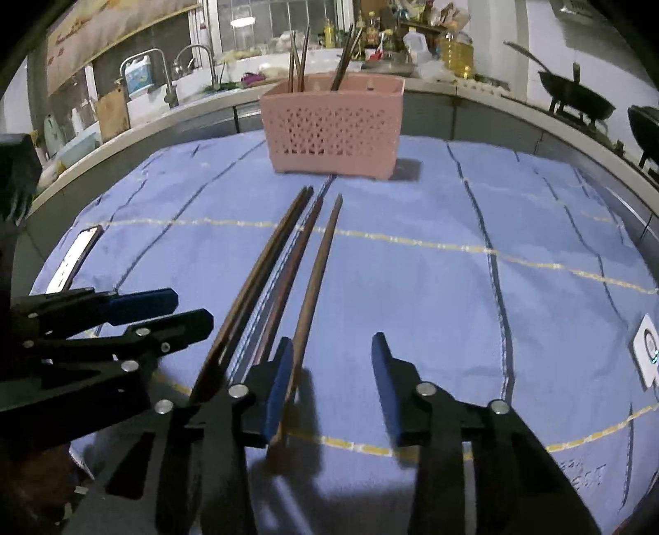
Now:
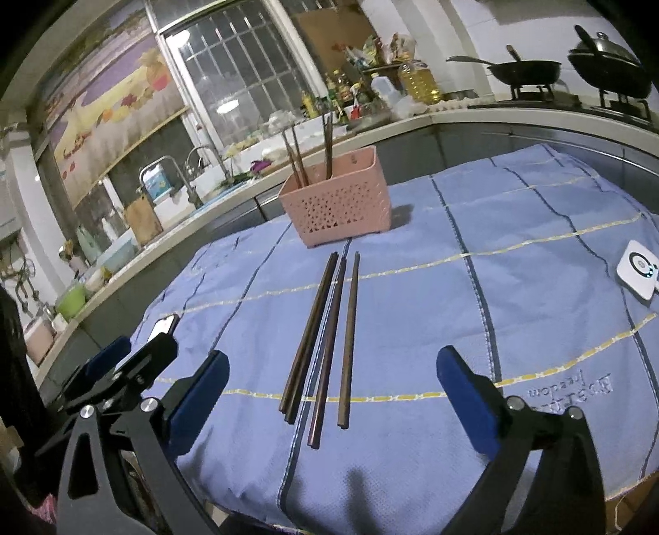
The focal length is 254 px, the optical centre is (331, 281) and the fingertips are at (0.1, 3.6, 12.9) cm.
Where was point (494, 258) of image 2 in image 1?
[523, 270]
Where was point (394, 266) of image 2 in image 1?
[389, 231]
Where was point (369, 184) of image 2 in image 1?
[385, 114]
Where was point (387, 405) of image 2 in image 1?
[346, 453]
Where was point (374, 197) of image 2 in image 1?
[386, 132]
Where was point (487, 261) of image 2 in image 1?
[514, 271]
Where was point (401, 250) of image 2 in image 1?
[401, 212]
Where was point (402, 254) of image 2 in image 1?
[402, 218]
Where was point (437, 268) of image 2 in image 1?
[449, 255]
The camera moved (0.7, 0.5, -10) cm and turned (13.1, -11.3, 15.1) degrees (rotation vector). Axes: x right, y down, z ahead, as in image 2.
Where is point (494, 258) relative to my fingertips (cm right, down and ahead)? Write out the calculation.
In image 1: (523, 270)
Lens distortion: too large to triangulate
Depth ≈ 23.6 cm
Right of the camera ≈ 17.9 cm
Down from the camera ≈ -2.6 cm
Offset = (right, down, depth) − fingertips = (17.9, -2.6, 23.6) − (0.1, 3.6, 12.9) = (17.8, -6.2, 10.7) cm
Between the fingers? no
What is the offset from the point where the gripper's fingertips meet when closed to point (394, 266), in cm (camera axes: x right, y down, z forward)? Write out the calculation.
In image 1: (389, 231)
Lens distortion: small
Corrected for the turn = (389, 231) rotated by (-13.1, 11.3, -15.1) degrees = (434, 267)
Parallax in x = 434 − 394 = 40 px
Pixels from centre = 434 − 331 = 103 px
Depth = (focal length × move right − pixels from centre × move ahead) / parallax = (254 × 0.7 − 103 × (-10)) / 40 = (177.8 − (-1030)) / 40 = 1207.8 / 40 = 30.2 cm
Right of the camera ≈ 7.7 cm
Down from the camera ≈ -1.8 cm
Offset = (right, down, depth) − fingertips = (7.7, -1.8, 30.2) − (0.1, 3.6, 12.9) = (7.6, -5.4, 17.3) cm
Between the fingers? no
